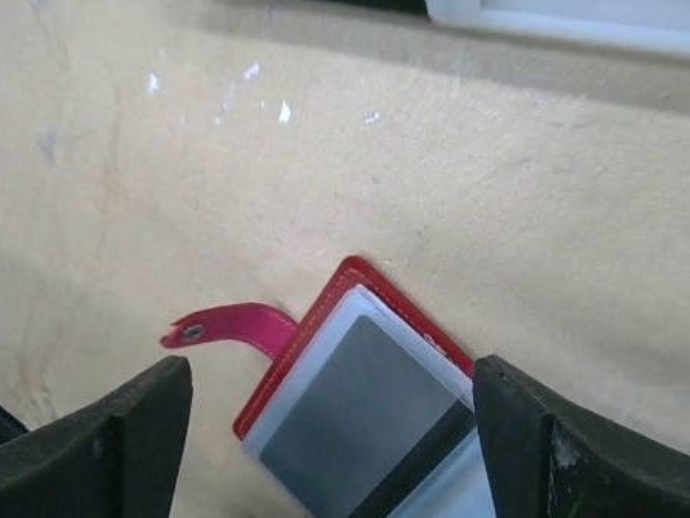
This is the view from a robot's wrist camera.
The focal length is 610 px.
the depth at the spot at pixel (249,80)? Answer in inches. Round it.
The depth is 9 in.
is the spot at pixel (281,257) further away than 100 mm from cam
yep
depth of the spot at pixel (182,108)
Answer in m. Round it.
Its depth is about 0.25 m.
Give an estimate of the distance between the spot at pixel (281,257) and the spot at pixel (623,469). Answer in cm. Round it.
Approximately 17 cm.
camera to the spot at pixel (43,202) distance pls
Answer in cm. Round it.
That's 32 cm.
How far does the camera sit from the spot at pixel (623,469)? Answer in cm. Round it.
The camera is 8 cm from the spot at pixel (623,469).
